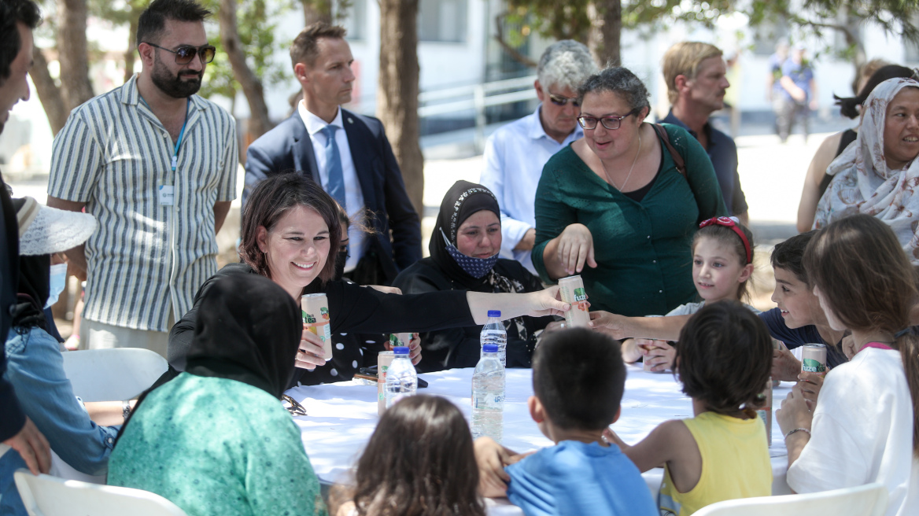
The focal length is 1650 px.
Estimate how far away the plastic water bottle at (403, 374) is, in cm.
510.2
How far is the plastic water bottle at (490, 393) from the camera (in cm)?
511.3
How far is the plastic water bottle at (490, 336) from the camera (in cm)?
614.8
